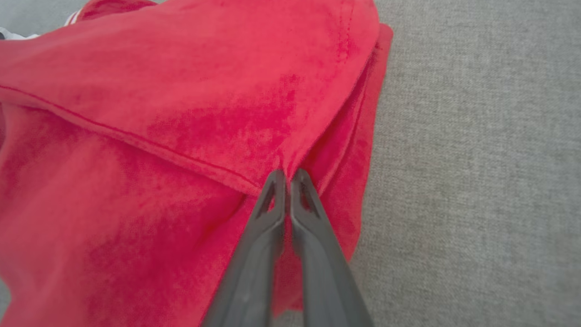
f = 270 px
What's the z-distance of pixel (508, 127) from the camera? Depth: 0.104 meters.
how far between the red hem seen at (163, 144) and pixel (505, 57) About 0.149 meters, straight-line.
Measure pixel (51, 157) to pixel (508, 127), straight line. The distance is about 0.181 meters.
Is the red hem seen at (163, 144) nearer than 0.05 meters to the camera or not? no
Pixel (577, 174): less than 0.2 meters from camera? yes
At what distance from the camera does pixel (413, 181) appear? Its depth is about 0.106 meters.
